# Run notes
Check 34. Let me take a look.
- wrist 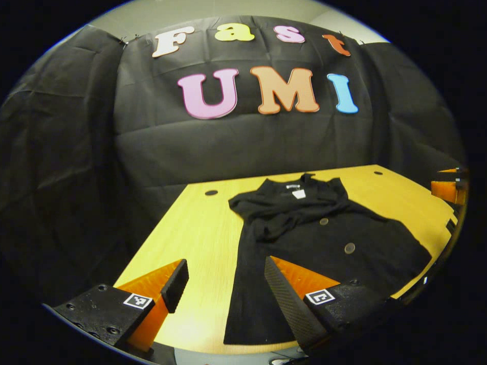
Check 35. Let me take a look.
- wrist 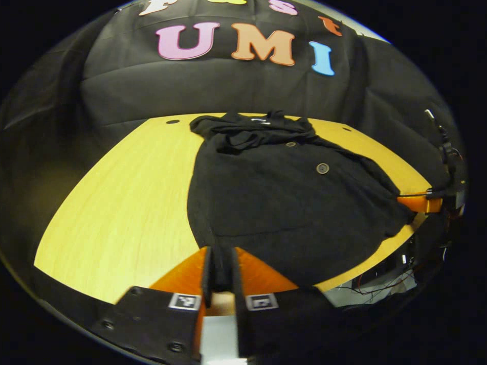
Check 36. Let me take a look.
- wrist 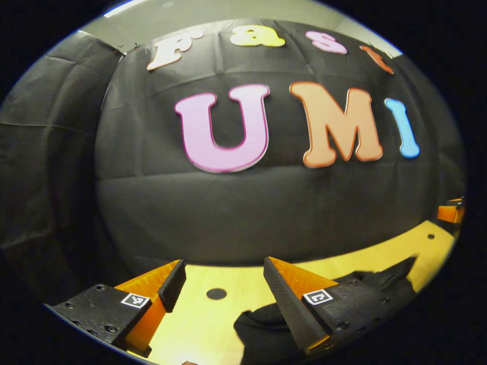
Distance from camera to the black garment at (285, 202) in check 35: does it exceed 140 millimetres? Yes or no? Yes.
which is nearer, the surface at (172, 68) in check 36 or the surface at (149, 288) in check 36 The surface at (149, 288) in check 36.
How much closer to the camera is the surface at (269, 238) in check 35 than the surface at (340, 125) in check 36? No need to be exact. 223 millimetres.
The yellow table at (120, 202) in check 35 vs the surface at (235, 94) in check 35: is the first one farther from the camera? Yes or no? No.
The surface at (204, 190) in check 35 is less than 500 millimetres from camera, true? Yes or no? Yes.
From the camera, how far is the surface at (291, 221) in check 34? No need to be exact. 352 millimetres.
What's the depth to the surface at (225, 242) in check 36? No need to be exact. 455 millimetres.
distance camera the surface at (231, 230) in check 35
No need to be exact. 174 millimetres.
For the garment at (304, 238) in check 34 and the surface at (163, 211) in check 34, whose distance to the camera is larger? The surface at (163, 211) in check 34.
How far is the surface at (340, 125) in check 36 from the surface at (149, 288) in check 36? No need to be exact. 550 millimetres.
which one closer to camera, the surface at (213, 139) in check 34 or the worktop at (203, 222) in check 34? The worktop at (203, 222) in check 34.
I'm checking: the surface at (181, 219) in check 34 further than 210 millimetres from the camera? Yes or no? Yes.
